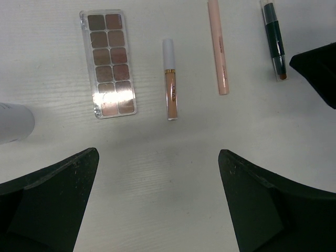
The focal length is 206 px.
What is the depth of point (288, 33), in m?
0.308
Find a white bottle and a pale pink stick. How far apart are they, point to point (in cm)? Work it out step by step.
White bottle: pixel (12, 122), depth ~ 19.9 cm
Pale pink stick: pixel (217, 46), depth ~ 28.2 cm
Gap across the image ~ 24.6 cm
Depth gap = 28.2 - 19.9 = 8.3 cm
Distance = sqrt(gap across the image**2 + depth gap**2) = sqrt(24.6**2 + 8.3**2) = 26.0 cm
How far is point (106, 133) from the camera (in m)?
0.263
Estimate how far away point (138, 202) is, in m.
0.276
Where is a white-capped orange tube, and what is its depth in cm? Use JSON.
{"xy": [170, 79], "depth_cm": 26.8}
